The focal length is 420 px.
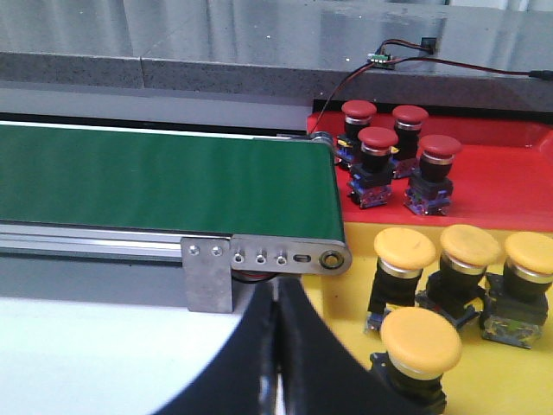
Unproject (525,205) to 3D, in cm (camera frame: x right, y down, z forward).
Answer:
(26.6, 0.8, 45.3)

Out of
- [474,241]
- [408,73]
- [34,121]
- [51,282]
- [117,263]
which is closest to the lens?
[474,241]

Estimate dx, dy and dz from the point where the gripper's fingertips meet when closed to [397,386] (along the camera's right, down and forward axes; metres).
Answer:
(0.059, 0.062, 0.098)

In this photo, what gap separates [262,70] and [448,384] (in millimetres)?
397

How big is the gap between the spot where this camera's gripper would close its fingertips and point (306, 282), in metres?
0.18

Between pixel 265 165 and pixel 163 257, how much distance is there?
0.396 feet

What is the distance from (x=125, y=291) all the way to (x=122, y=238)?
0.07 meters

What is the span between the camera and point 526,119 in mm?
563

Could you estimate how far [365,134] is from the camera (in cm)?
40.9

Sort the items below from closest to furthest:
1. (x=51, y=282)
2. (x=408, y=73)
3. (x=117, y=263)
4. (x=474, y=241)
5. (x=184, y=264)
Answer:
(x=474, y=241) < (x=184, y=264) < (x=51, y=282) < (x=117, y=263) < (x=408, y=73)

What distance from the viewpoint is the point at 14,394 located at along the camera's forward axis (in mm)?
260

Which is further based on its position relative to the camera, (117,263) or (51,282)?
(117,263)

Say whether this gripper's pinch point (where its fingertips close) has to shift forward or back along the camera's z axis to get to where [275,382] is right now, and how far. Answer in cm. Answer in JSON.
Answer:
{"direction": "back", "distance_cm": 4.4}

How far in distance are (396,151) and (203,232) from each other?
0.27 m

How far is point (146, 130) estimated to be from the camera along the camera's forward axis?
1.912ft

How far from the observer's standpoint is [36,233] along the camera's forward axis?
288 millimetres

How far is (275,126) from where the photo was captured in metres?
0.59

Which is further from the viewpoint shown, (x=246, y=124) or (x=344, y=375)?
(x=246, y=124)

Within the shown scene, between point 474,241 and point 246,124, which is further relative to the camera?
point 246,124

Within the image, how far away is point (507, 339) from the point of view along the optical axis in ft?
0.97

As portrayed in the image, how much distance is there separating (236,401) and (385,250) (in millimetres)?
215

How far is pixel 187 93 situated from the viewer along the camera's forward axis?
1.852 ft

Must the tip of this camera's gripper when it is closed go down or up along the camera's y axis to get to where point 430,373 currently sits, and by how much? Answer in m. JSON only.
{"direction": "down", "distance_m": 0.049}

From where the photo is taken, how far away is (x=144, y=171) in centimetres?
35.2

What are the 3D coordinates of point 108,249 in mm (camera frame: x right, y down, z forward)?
(-112, 35, 291)

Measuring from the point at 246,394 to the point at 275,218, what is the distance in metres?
0.24

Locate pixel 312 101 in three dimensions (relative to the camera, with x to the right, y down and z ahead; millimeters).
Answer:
(51, -127, 563)
